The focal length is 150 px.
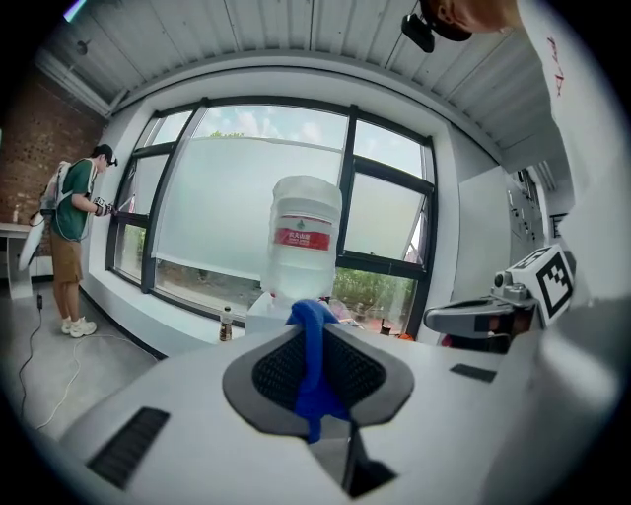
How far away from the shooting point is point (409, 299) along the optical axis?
1.316 metres

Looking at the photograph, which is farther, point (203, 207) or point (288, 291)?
point (203, 207)

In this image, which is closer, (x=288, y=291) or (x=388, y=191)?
(x=288, y=291)

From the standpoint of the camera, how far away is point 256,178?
44.55 inches

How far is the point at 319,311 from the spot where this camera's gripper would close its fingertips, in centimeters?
1.6

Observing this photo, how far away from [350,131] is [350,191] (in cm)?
62.4

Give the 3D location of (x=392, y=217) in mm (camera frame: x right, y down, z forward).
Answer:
(723, -326, 1273)

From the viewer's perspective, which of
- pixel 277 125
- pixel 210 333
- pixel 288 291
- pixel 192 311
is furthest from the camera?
pixel 277 125

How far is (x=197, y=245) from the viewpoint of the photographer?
3.588 ft

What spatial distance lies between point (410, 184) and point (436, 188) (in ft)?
0.953

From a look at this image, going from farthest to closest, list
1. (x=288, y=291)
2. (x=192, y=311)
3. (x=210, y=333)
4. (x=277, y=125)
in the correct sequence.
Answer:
(x=277, y=125) → (x=192, y=311) → (x=210, y=333) → (x=288, y=291)

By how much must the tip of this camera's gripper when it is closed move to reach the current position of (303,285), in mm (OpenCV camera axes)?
(-47, 56, 374)

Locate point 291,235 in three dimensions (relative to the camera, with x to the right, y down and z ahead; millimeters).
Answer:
(-76, -55, 470)

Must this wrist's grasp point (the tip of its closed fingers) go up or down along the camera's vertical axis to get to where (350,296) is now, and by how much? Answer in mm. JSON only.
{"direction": "down", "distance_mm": 331}

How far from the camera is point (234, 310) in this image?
1176 mm

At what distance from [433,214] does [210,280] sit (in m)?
2.134

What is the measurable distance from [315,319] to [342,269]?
1139mm

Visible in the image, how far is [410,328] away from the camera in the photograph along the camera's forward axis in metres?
1.196

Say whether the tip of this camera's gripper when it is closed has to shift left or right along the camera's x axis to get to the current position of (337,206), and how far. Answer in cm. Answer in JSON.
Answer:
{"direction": "right", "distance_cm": 7.6}

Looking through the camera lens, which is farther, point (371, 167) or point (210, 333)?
point (371, 167)

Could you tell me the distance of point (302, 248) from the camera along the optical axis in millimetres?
468

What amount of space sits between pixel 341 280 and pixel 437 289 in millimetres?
847

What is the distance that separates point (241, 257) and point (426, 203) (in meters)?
1.787

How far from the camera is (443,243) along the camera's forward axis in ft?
3.508

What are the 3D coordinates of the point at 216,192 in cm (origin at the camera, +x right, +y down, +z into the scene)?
(-85.5, -51.9, 110.6)

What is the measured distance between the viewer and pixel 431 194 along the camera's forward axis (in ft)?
3.911

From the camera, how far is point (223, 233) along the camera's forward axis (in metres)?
1.110
